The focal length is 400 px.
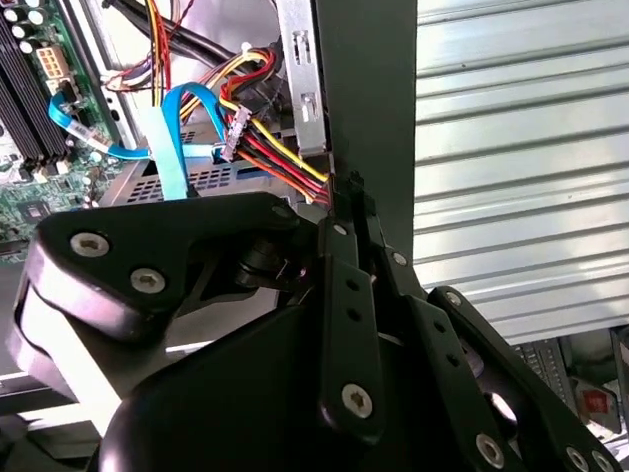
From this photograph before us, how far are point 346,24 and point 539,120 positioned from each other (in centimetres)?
29.3

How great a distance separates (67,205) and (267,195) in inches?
11.28

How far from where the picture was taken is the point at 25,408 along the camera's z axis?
23.1cm

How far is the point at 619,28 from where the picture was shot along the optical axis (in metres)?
0.32

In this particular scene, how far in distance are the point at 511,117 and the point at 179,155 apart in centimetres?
32.0

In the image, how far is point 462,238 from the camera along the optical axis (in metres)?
0.42

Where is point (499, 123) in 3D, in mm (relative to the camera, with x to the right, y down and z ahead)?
(166, -101, 352)

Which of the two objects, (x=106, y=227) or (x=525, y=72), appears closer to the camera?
(x=106, y=227)

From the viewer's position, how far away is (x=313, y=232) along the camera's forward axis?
12.1cm

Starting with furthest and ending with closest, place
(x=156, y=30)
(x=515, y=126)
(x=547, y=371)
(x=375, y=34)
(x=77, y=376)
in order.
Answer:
(x=547, y=371)
(x=515, y=126)
(x=156, y=30)
(x=375, y=34)
(x=77, y=376)

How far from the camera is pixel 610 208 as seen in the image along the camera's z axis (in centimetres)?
42.2

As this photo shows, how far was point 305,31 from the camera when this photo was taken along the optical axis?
0.14m

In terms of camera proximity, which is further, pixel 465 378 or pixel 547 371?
pixel 547 371

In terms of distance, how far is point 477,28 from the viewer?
0.30 m

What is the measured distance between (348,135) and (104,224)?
10.7 cm

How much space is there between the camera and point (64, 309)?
0.07 meters

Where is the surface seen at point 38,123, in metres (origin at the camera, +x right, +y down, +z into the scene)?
(-0.200, -0.082, 0.284)

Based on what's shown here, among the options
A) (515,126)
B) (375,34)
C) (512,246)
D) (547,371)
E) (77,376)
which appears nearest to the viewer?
(77,376)

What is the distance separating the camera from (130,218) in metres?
0.08

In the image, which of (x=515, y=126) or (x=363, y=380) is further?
(x=515, y=126)

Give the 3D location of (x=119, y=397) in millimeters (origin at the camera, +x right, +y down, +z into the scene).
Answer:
(-31, 26, 62)

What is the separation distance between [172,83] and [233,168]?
4.33 inches

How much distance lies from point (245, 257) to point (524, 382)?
7.7 cm
